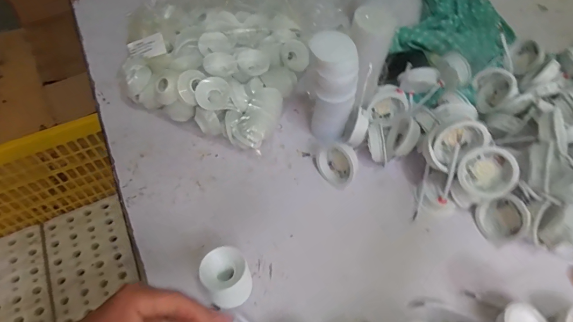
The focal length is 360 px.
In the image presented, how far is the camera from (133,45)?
668mm

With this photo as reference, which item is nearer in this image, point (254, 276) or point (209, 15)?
point (254, 276)

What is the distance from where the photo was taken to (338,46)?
493 millimetres

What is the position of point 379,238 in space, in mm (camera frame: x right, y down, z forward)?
(139, 116, 541)

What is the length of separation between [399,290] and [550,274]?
0.21 metres

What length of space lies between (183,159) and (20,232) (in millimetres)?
1027

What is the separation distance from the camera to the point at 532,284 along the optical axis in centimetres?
49.2

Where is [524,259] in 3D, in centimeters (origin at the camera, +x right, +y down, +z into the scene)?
(33.8, 14.0, 51.2)

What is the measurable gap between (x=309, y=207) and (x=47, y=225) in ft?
3.78

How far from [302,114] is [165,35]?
0.981 feet

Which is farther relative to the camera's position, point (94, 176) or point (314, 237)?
point (94, 176)

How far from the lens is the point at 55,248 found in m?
1.24

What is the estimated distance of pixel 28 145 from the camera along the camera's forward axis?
1.04 metres

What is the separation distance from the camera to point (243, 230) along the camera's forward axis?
0.54 metres

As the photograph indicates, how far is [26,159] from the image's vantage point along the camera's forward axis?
106.4 cm

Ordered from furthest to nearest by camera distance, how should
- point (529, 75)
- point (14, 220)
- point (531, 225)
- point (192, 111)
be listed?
1. point (14, 220)
2. point (529, 75)
3. point (192, 111)
4. point (531, 225)

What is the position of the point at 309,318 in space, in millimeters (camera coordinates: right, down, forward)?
(30, 210, 480)

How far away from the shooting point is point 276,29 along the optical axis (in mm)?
702

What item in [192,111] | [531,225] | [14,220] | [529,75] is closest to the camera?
[531,225]

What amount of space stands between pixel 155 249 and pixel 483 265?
1.547ft

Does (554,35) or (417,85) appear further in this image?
(554,35)

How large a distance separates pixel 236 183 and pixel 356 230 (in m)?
0.20

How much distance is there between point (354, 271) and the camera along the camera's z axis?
0.52 m
